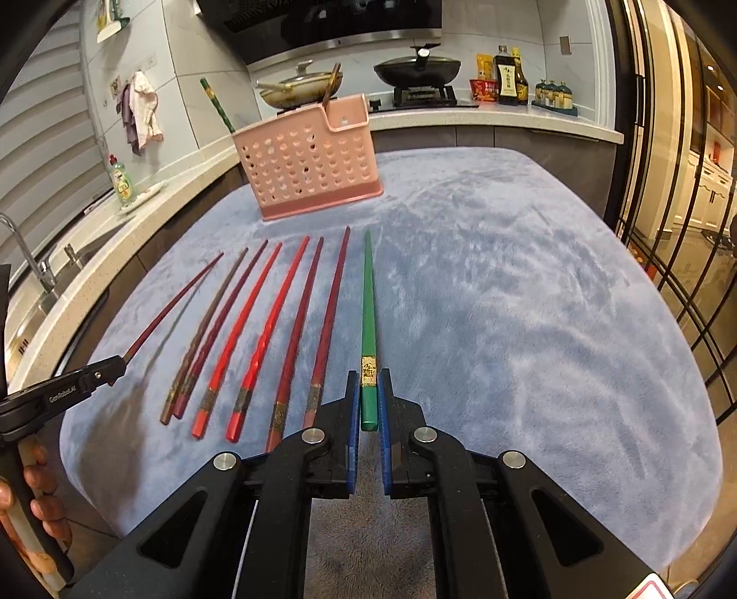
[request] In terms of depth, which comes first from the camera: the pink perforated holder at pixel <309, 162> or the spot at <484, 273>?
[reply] The spot at <484, 273>
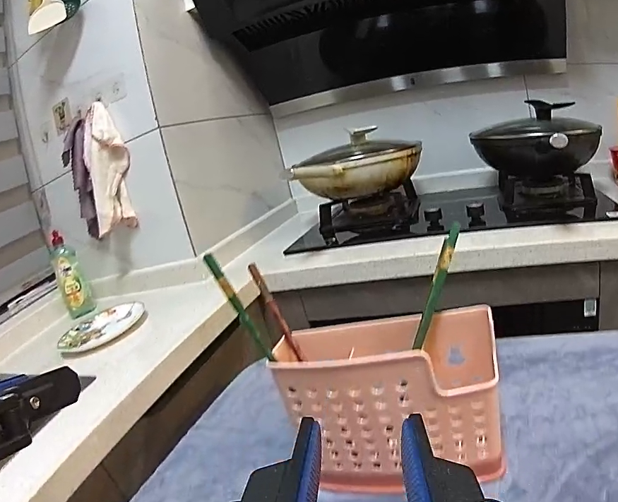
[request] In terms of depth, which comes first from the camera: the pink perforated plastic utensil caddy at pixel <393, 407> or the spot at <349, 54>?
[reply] The pink perforated plastic utensil caddy at pixel <393, 407>
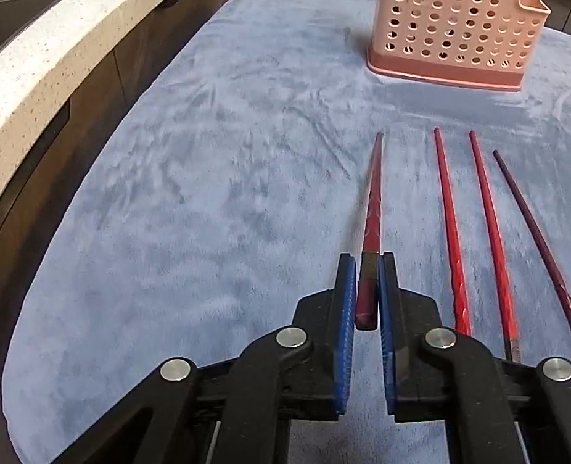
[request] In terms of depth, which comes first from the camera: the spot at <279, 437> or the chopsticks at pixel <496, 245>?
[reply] The spot at <279, 437>
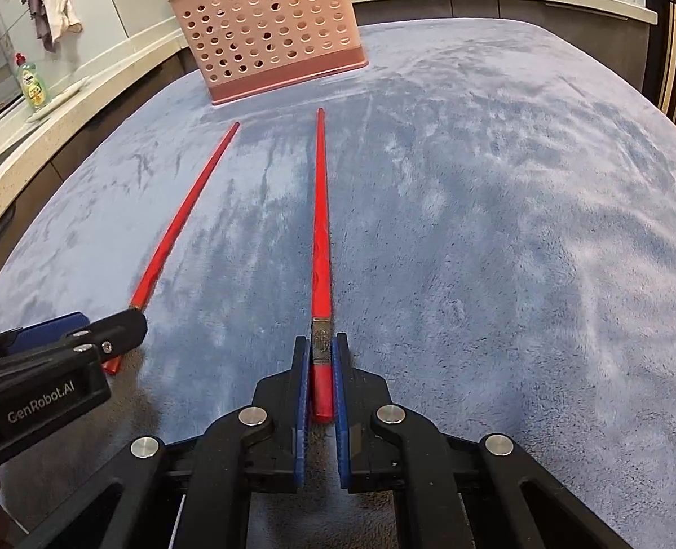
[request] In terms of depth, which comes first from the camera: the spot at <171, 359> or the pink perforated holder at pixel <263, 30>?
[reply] The spot at <171, 359>
